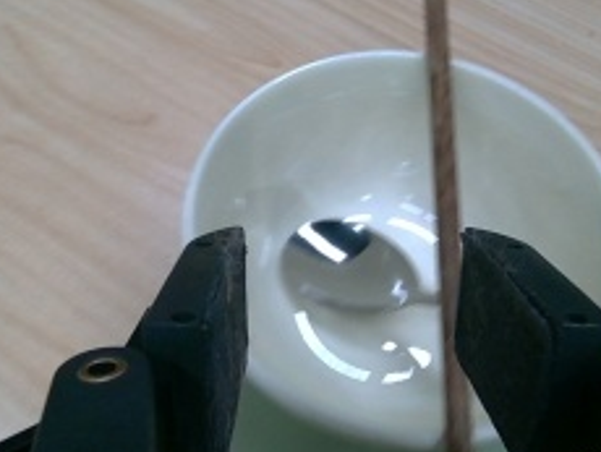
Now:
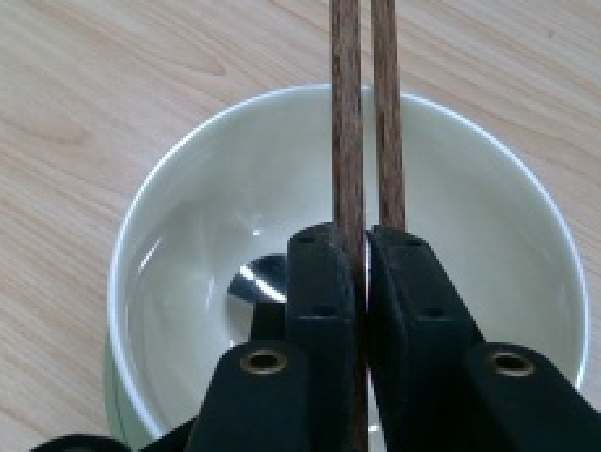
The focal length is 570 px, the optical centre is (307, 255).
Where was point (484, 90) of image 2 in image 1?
[526, 83]
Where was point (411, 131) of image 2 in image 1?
[459, 98]
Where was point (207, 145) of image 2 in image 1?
[272, 103]
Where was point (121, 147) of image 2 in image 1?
[184, 128]
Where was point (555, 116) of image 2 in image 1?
[596, 107]
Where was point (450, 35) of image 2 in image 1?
[493, 34]
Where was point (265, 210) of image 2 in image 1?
[319, 177]
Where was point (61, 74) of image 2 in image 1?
[131, 65]
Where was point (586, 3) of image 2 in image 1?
out of view
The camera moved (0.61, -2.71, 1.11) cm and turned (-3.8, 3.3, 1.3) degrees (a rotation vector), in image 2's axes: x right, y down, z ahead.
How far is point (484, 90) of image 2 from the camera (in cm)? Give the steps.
In image 1: (526, 83)
Lens distortion: small
Without the rotation = (526, 83) rotated by (3.8, -3.3, -1.3) degrees = (489, 40)
Parallax in y = 40 - 90 = -50 px
Pixels from centre = 40 - 255 = -215 px
Depth = (focal length * move down - pixels from centre * move ahead) / parallax = (570 * (-2.71) - (-215) * 1.11) / (-50) = (-1544.7 - (-238.65)) / (-50) = -1306.05 / (-50) = 26.1 cm
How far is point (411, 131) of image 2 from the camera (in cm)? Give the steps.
In image 1: (459, 98)
Lens distortion: small
Without the rotation = (459, 98) rotated by (3.8, -3.3, -1.3) degrees = (423, 56)
Parallax in y = 56 - 131 = -75 px
Pixels from centre = 56 - 255 = -199 px
Depth = (focal length * move down - pixels from centre * move ahead) / parallax = (570 * (-2.71) - (-199) * 1.11) / (-75) = (-1544.7 - (-220.89)) / (-75) = -1323.81 / (-75) = 17.7 cm
